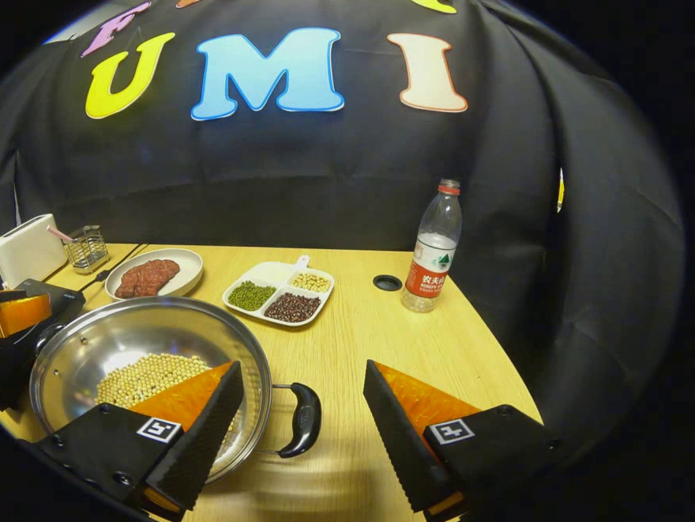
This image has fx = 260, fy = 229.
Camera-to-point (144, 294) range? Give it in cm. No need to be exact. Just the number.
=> 34
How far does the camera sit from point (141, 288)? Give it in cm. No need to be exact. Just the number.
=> 34
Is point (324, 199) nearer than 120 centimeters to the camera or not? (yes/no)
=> Yes.
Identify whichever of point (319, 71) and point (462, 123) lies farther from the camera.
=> point (462, 123)
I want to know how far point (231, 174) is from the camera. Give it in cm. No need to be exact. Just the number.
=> 52
